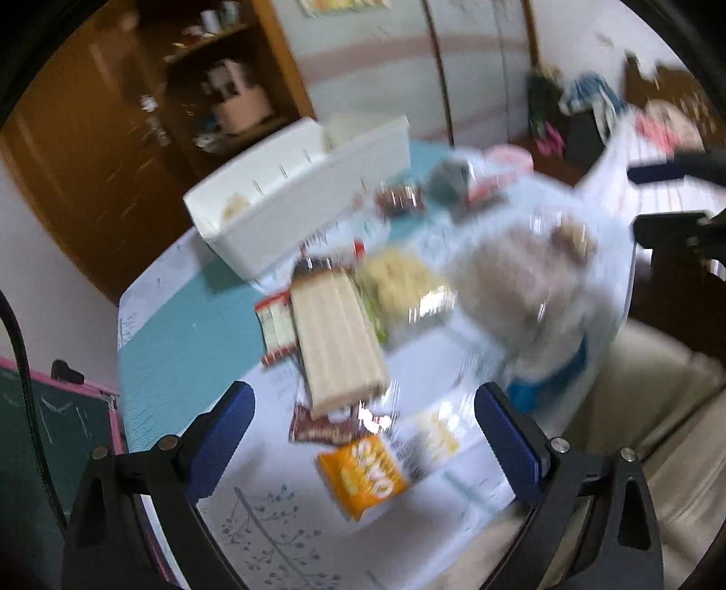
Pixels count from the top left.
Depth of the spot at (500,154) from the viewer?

Relative to the camera, the spot at (500,154) sits at a depth of 102.8 centimeters.

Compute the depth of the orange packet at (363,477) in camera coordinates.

By my estimate, the orange packet at (363,477) is 15.6 centimeters from the camera.

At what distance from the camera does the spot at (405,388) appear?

The distance between the lens and the spot at (405,388) is 20.2 centimeters.

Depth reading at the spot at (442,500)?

The spot at (442,500) appears at a camera distance of 14.7 centimeters.

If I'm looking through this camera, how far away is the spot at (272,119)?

The photo places the spot at (272,119) at a depth of 79.7 centimeters.

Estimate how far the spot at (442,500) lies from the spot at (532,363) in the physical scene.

Taking depth into account, the spot at (532,363) and the spot at (442,500) are 12.0 centimeters apart.

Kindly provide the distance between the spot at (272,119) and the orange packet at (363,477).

The distance from the spot at (272,119) to the orange packet at (363,477) is 105.9 centimeters.

